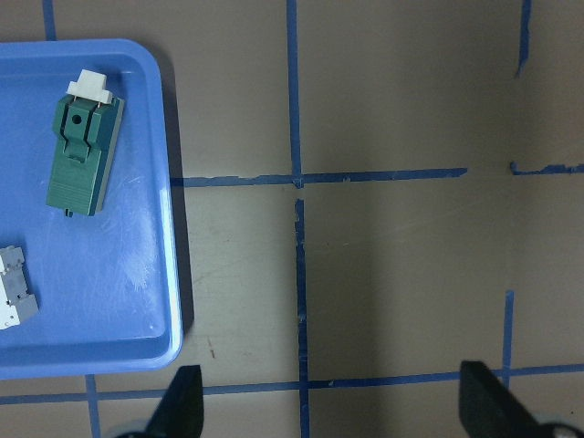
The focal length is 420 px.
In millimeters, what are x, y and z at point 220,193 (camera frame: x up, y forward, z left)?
(26, 450, 81)

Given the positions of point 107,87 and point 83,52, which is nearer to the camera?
point 83,52

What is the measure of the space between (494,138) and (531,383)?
0.974 feet

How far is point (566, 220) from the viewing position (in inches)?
18.70

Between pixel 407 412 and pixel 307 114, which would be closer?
pixel 307 114

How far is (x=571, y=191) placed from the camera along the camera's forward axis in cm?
47.0

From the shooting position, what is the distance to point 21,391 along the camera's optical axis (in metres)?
0.474

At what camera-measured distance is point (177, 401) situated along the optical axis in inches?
4.74

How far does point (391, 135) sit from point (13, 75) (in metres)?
0.387

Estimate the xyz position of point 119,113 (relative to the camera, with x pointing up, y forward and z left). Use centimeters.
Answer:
(10.4, 42.0, 17.6)

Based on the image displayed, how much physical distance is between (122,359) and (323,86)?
0.359 metres

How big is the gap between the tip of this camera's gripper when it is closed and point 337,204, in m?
0.309

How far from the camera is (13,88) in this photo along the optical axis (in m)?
0.420

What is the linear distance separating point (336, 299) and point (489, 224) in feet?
0.625

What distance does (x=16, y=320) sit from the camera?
16.83 inches

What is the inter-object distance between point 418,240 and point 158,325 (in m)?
0.304

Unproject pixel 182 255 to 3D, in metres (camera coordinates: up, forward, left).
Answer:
(-0.040, 0.457, 0.124)

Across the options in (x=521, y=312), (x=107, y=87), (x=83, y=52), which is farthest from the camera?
(x=521, y=312)

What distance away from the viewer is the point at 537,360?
0.500 metres

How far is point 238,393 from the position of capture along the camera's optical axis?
1.598 feet

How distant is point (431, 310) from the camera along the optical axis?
0.483 metres

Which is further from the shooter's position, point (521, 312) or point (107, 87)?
point (521, 312)

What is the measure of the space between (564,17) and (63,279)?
1.971 ft

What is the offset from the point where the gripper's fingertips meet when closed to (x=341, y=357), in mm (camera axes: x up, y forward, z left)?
(-102, 326, -41)

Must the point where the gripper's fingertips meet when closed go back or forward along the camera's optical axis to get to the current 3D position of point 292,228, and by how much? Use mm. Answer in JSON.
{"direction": "forward", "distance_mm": 300}

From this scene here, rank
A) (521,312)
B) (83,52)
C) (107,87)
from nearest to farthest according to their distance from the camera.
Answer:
1. (83,52)
2. (107,87)
3. (521,312)

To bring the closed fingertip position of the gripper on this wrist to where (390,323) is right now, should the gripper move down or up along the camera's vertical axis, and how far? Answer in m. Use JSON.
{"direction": "down", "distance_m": 0.062}
